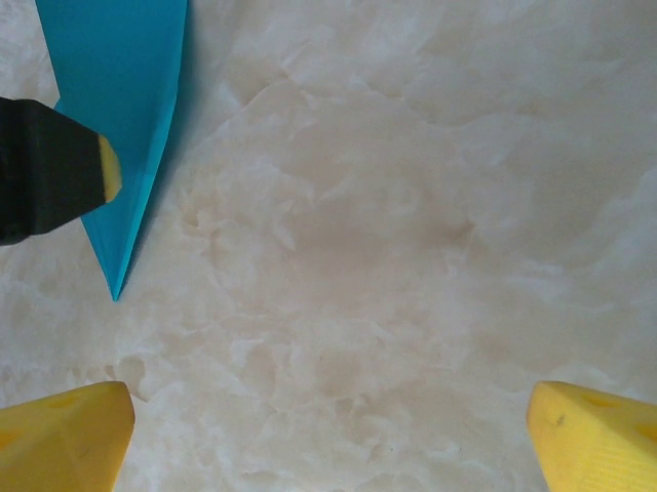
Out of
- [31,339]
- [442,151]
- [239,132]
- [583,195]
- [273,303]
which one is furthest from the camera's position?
[31,339]

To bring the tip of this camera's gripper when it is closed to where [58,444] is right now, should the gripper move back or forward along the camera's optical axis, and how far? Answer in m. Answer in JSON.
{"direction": "back", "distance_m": 0.024}

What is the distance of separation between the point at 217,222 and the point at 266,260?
0.04m

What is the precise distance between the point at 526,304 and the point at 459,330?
0.03 metres

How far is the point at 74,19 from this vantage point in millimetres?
275

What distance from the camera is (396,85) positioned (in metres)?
0.19

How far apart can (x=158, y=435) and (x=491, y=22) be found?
0.898 ft

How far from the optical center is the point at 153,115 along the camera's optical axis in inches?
10.31

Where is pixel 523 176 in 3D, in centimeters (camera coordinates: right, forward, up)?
(7.6, 15.7, 2.9)

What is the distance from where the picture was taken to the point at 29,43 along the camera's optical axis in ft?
1.20

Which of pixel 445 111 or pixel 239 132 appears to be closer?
pixel 445 111

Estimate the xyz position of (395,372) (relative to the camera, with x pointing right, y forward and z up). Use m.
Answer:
(0.029, 0.173, -0.052)

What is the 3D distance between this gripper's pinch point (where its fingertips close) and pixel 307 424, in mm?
108

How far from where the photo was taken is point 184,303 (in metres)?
0.24

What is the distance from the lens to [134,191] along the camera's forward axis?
26.3cm

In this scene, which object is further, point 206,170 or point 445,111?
point 206,170

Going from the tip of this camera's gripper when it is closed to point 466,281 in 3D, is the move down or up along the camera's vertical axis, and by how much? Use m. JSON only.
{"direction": "up", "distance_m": 0.023}

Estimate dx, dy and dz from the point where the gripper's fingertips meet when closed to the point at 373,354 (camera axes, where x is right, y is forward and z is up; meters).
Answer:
(0.019, 0.085, -0.011)

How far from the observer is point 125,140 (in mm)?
265

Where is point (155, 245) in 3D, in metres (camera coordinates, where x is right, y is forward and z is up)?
(-0.109, 0.253, 0.003)

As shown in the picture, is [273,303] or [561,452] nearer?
[561,452]

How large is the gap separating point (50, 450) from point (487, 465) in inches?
5.70

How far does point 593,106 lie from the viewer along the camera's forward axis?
148 mm

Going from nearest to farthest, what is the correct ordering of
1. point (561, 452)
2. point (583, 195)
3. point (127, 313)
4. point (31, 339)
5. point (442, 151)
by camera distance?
point (561, 452), point (583, 195), point (442, 151), point (127, 313), point (31, 339)

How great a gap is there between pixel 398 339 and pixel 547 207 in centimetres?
7.9

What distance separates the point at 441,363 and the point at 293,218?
0.10m

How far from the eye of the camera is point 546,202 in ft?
0.50
